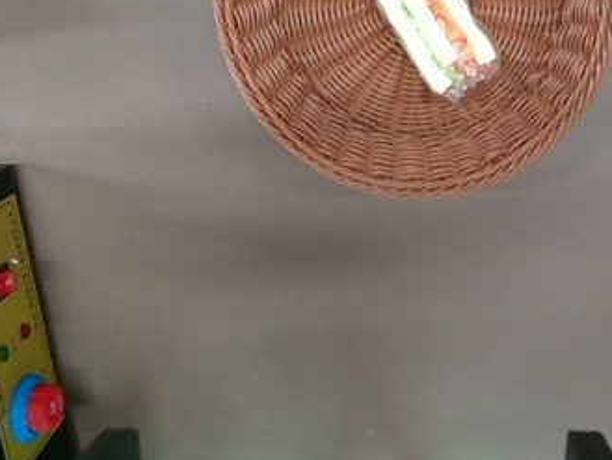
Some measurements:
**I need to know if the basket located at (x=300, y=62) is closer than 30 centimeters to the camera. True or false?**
false

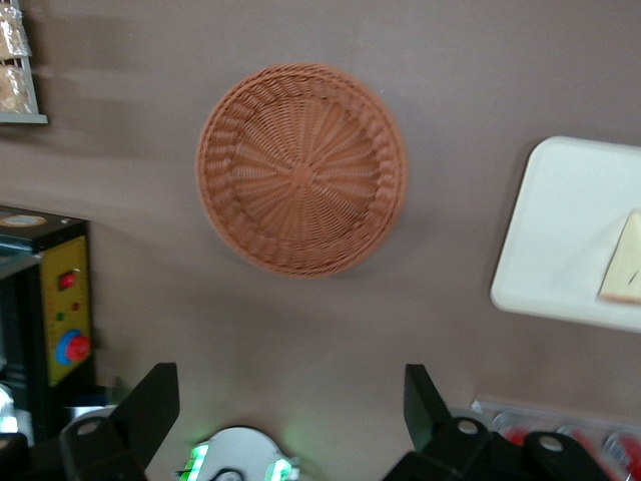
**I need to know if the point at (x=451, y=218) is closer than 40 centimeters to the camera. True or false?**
false

